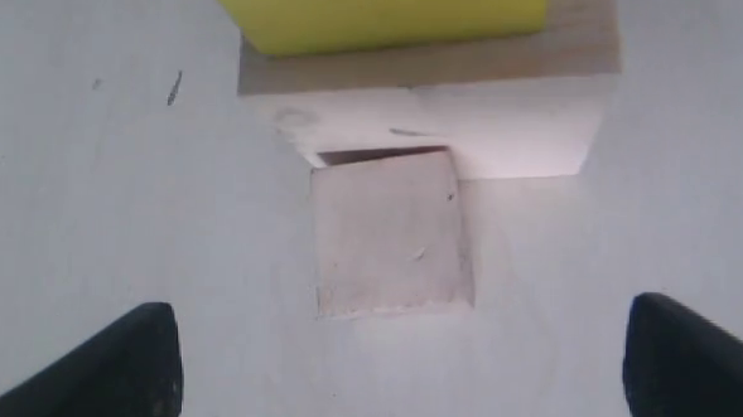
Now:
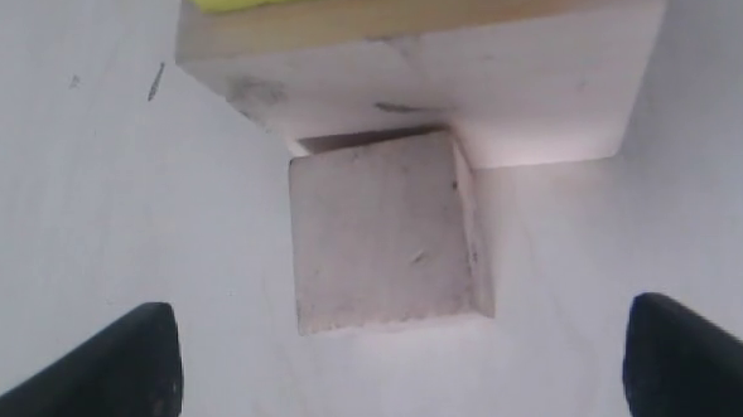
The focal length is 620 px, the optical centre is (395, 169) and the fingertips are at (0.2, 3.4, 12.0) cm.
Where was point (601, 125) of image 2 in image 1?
[567, 151]
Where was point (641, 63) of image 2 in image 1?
[602, 110]
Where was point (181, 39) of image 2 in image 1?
[242, 76]
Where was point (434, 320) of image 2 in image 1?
[429, 308]
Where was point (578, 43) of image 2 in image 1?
[555, 95]
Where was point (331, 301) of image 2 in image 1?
[346, 290]
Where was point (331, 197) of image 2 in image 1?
[347, 203]
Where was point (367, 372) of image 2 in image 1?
[365, 351]
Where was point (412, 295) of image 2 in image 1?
[414, 286]
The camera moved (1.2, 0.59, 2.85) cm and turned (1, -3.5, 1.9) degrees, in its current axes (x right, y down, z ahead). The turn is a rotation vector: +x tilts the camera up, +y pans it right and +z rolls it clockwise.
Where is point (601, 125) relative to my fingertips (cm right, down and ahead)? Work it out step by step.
In image 1: (567, 151)
Lens distortion: small
With the camera's turn undone = (567, 151) rotated by (-1, 3.5, -1.9) degrees = (608, 155)
Disparity in y = 155 − 125 = 30 px
Pixels from centre = 155 − 169 = -14 px
Depth = (focal length × move down − pixels from centre × move ahead) ÷ disparity = (620 × 0.59 − (-14) × 2.85) ÷ 30 = (365.8 − (-39.9)) ÷ 30 = 405.7 ÷ 30 = 13.5 cm
Right of the camera = (x − centre x) × depth ÷ focal length = (601 − 395) × 13.5 ÷ 620 = 4.5 cm
Down from the camera = (y − centre y) × depth ÷ focal length = (125 − 169) × 13.5 ÷ 620 = -1.0 cm
From the fingertips = (right, down, depth) − fingertips = (4.5, -1.0, 13.5) − (0.2, 3.4, 12.0) = (4.3, -4.4, 1.5) cm
If I closed now, would that point be between the fingertips? no
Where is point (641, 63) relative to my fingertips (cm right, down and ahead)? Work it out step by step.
In image 1: (602, 110)
Lens distortion: small
With the camera's turn undone = (602, 110) rotated by (-1, 3.5, -1.9) degrees = (643, 112)
Disparity in y = 112 − 63 = 49 px
Pixels from centre = 112 − 169 = -57 px
Depth = (focal length × move down − pixels from centre × move ahead) ÷ disparity = (620 × 0.59 − (-57) × 2.85) ÷ 49 = (365.8 − (-162.45)) ÷ 49 = 528.25 ÷ 49 = 10.8 cm
Right of the camera = (x − centre x) × depth ÷ focal length = (641 − 395) × 10.8 ÷ 620 = 4.3 cm
Down from the camera = (y − centre y) × depth ÷ focal length = (63 − 169) × 10.8 ÷ 620 = -1.8 cm
From the fingertips = (right, down, depth) − fingertips = (4.3, -1.8, 10.8) − (0.2, 3.4, 12.0) = (4.1, -5.2, -1.2) cm
If I closed now, would that point be between the fingertips? no
